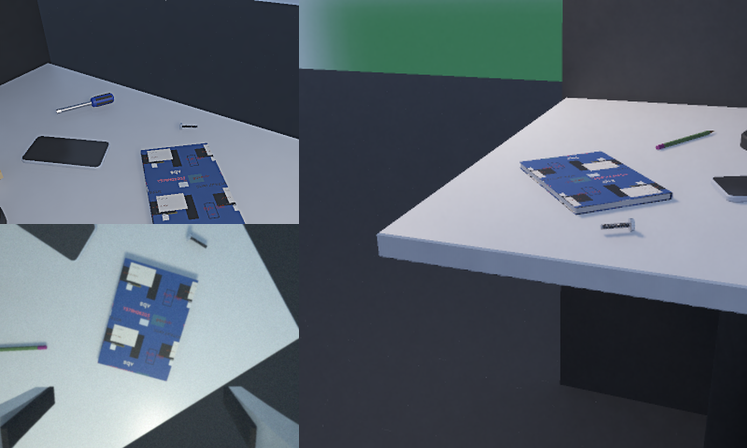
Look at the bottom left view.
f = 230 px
Q: In this picture, how far from the camera is the book at (147, 319)? Measure in cm.
A: 39.9
Q: the camera and the spot at (201, 410) less than 80 centimeters apart? Write 1 for yes and 0 for no.
A: 0
Q: How far off is the bolt at (196, 241) from whoever took this picture? Measure in cm.
A: 37.2
Q: The pencil at (7, 349): less than 23 centimeters from camera? Write 1 for yes and 0 for no.
A: 0
Q: For this image, determine the depth of the spot at (297, 411). Measure in cm.
A: 124.4
